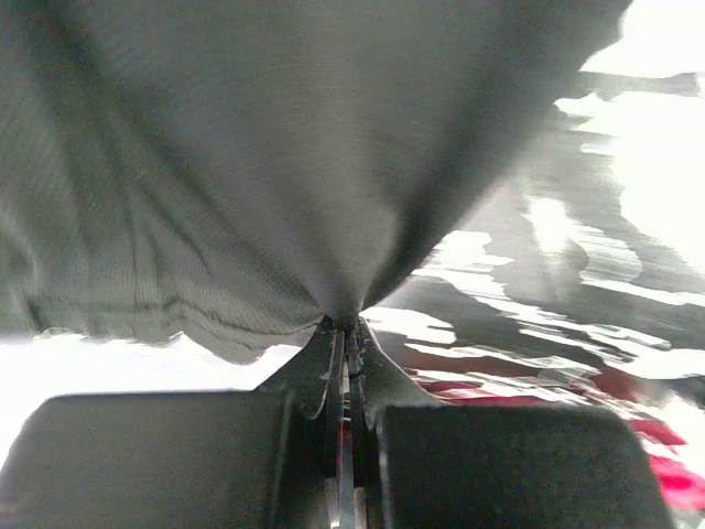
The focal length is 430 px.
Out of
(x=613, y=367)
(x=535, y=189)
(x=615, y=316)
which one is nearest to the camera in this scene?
(x=535, y=189)

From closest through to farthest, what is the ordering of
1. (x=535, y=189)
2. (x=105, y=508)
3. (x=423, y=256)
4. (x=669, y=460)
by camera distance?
(x=105, y=508) < (x=535, y=189) < (x=423, y=256) < (x=669, y=460)

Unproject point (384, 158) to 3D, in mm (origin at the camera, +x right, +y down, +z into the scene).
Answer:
(8, -27, 105)

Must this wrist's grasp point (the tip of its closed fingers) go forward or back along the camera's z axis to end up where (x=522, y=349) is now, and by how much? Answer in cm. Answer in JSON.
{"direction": "forward", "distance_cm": 2.1}

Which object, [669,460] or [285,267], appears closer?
[285,267]

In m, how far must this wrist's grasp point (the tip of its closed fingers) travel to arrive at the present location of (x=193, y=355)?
0.08

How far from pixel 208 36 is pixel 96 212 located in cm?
6.7

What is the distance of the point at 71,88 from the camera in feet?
0.31

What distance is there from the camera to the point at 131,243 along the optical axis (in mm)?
133

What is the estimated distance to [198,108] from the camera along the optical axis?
0.320ft

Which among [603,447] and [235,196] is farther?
[235,196]

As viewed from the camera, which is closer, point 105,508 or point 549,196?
point 105,508

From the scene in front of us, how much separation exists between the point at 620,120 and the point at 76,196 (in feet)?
0.46

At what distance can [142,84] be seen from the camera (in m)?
0.09

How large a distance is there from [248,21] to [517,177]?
0.07 metres

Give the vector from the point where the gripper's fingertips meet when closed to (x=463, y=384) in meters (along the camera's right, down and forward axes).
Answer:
(0.052, 0.034, 0.048)

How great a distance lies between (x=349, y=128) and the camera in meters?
0.10

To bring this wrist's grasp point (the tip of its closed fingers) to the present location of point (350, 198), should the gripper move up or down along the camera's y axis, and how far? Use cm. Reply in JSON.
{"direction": "up", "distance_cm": 3.8}

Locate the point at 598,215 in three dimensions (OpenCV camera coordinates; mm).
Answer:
(65, -14, 113)

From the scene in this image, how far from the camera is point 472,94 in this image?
9.0 centimetres

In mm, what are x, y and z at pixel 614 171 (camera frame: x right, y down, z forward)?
(62, -23, 101)

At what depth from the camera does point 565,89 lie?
0.282ft

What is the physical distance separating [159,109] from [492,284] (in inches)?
4.19

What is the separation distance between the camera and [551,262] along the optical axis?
12.8 cm

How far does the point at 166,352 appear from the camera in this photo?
183mm

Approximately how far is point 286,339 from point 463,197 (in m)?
0.09

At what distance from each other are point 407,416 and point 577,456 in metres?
0.01
